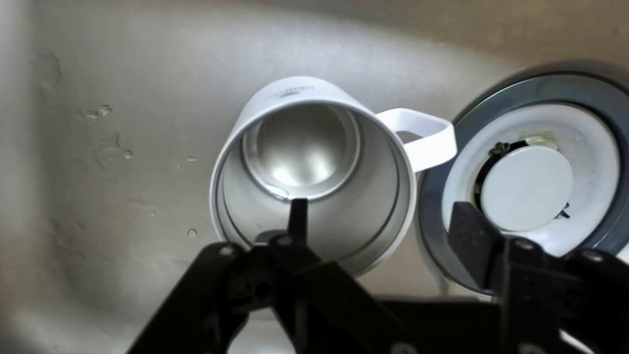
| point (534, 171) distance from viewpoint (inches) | 11.3 |
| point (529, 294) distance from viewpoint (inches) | 3.5 |
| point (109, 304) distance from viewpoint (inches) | 10.5 |
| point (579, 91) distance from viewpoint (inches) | 10.0 |
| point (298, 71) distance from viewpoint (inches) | 8.7 |
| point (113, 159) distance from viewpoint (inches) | 9.1 |
